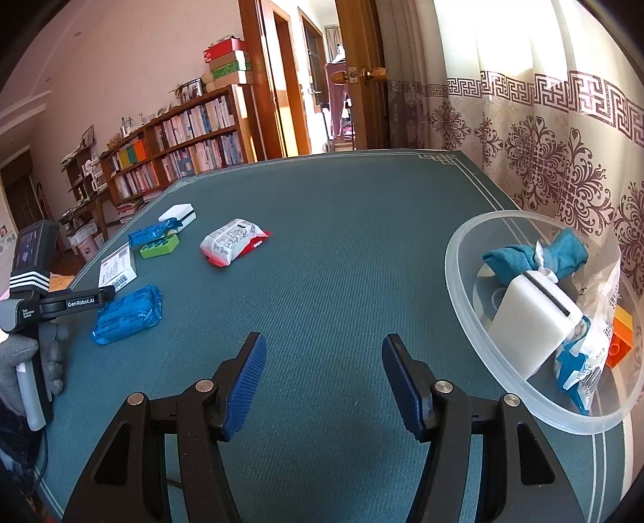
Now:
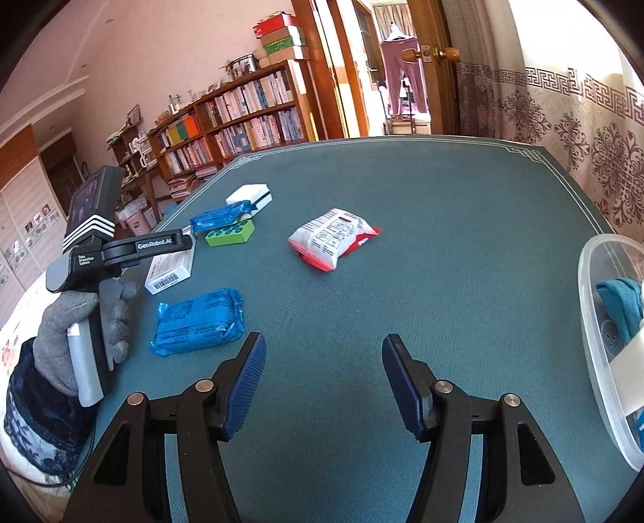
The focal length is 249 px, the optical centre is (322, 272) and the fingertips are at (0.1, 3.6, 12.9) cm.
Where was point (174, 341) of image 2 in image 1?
[109, 328]
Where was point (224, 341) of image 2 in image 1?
[145, 326]
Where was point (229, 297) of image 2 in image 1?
[150, 292]
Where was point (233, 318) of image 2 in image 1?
[151, 306]
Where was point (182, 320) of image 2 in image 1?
[115, 312]
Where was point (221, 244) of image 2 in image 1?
[152, 256]
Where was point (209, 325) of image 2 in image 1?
[134, 312]
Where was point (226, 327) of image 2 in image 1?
[145, 313]
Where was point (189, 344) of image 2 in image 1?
[119, 331]
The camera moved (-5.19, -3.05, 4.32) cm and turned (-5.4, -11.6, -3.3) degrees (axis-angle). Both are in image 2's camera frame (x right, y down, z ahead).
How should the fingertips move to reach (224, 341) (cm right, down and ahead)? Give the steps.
Same point in image 1: (145, 326)
Lens distortion: too large to triangulate
Depth ≈ 17.8 cm
Right of the camera ≈ -7.6 cm
Down from the camera ≈ 5.4 cm
From the fingertips = (right, down, depth) − fingertips = (-7.6, 5.4, 17.8) − (0.1, 3.6, 12.9) = (-7.7, 1.8, 4.9) cm
Between the fingers? no
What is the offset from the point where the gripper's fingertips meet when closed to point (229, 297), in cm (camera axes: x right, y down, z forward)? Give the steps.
Same point in image 1: (150, 292)
Lens distortion: large, but it mostly cancels out here
With the camera's turn undone = (150, 292) rotated by (5.4, 11.6, 3.3) degrees = (216, 260)
Disparity in y = 260 − 297 = -37 px
Pixels from centre = 260 − 272 = -12 px
Depth = (focal length × move down − pixels from centre × move ahead) / disparity = (249 × (-3.05) − (-12) × 4.32) / (-37) = (-759.45 − (-51.84)) / (-37) = -707.61 / (-37) = 19.1 cm
Right of the camera ≈ -7.5 cm
Down from the camera ≈ 2.0 cm
From the fingertips = (right, down, depth) − fingertips = (-7.5, 2.0, 19.1) − (0.1, 3.6, 12.9) = (-7.6, -1.6, 6.2) cm
Between the fingers? no
